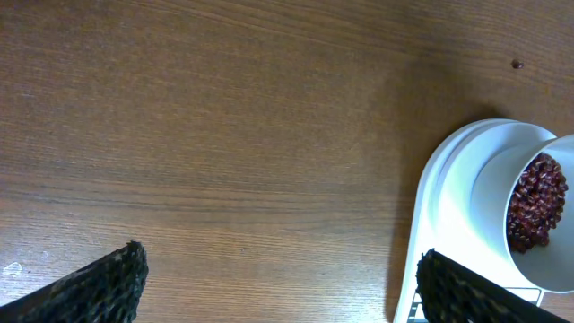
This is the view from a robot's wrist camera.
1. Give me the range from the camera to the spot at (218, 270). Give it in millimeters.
261
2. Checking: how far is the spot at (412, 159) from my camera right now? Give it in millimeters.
281
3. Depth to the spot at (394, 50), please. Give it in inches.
10.5
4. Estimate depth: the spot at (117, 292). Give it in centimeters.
8.1
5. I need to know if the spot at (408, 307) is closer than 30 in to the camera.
yes
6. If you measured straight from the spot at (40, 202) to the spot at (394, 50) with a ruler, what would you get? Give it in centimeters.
32.8
